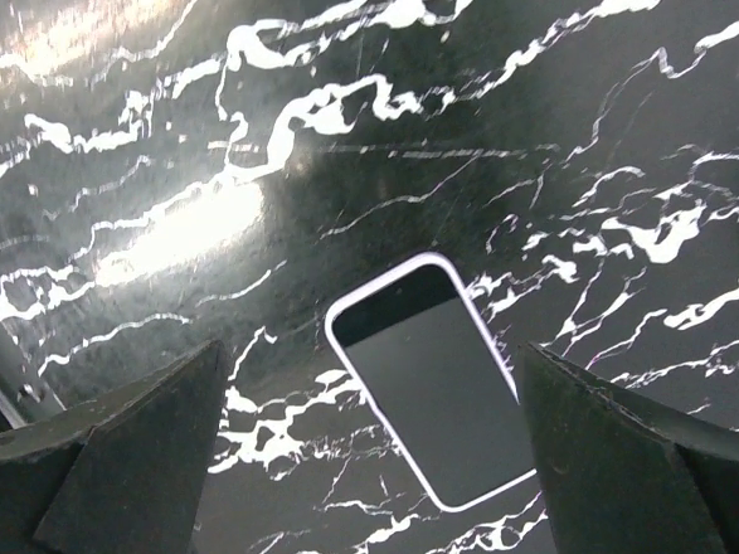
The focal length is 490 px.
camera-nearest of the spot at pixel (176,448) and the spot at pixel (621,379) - the spot at pixel (176,448)
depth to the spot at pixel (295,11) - 0.23 metres
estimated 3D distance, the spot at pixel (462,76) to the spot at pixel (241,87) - 0.11 metres
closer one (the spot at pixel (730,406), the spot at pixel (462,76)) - the spot at pixel (462,76)
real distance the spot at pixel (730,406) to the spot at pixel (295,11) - 0.34 metres
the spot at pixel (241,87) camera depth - 0.24 metres
